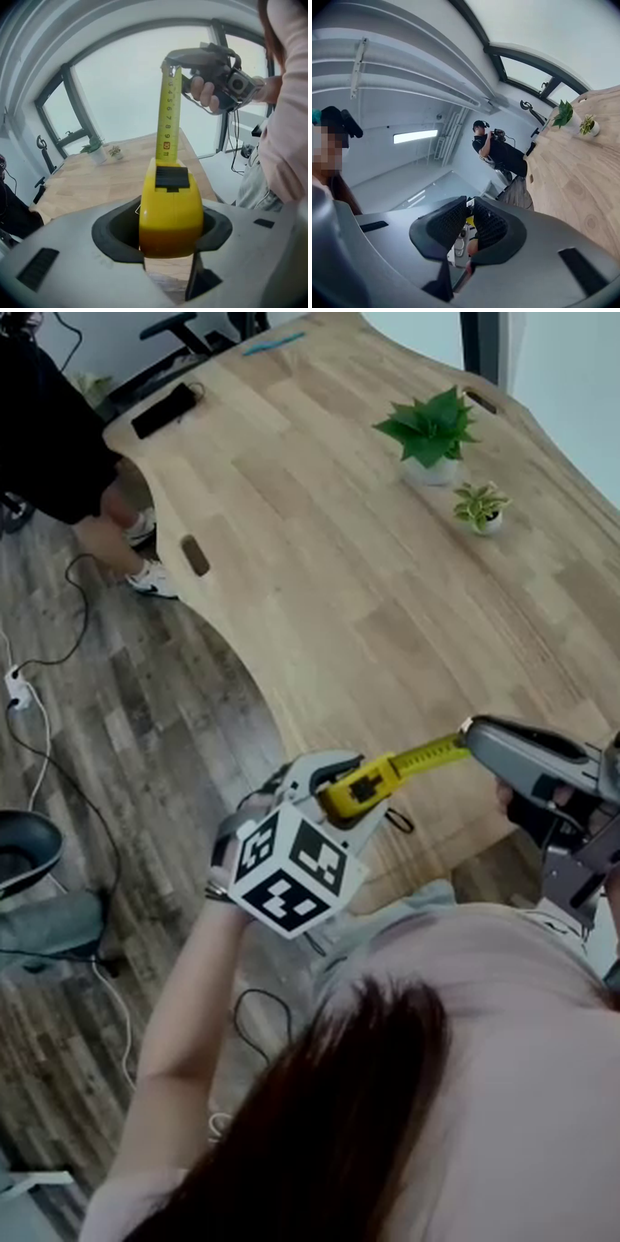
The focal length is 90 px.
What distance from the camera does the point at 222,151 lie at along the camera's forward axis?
776 millimetres

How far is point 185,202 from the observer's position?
2.74 inches

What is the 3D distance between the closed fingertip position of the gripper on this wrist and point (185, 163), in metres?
0.281

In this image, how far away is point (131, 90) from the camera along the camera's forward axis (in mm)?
837

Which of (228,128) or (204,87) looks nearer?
(204,87)

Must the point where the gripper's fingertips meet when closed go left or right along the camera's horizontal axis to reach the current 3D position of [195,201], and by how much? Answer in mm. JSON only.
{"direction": "right", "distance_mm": 20}

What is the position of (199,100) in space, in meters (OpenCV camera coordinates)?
(0.069, -0.082, 0.116)

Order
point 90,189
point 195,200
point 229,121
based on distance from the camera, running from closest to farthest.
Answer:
1. point 195,200
2. point 90,189
3. point 229,121

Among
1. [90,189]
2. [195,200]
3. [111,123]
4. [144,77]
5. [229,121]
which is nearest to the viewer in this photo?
[195,200]

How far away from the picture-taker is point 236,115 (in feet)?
1.715

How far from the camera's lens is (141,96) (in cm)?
86.8

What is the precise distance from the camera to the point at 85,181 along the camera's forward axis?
44.4cm

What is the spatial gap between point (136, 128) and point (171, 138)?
3.450 feet

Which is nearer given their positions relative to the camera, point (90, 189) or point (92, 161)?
point (90, 189)

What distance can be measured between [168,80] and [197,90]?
4.2cm

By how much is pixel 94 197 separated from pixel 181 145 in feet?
1.632

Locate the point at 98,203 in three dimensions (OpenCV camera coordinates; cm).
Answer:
(-22.2, 19.8, 31.1)

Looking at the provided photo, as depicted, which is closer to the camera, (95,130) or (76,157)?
(76,157)

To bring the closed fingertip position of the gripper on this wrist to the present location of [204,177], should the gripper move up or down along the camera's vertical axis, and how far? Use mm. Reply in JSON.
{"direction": "down", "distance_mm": 33}

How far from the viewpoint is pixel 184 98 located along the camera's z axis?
2.789 feet

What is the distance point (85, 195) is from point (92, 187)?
52 millimetres

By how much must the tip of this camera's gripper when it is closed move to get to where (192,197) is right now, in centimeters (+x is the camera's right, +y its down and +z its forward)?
(1.8, -1.3, -3.8)

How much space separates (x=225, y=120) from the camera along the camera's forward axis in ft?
2.842

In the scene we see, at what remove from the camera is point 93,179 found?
444 mm

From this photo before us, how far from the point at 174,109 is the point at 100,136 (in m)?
1.343

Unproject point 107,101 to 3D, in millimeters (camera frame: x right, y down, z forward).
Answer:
(-546, -604, 907)

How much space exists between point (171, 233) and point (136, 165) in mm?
399
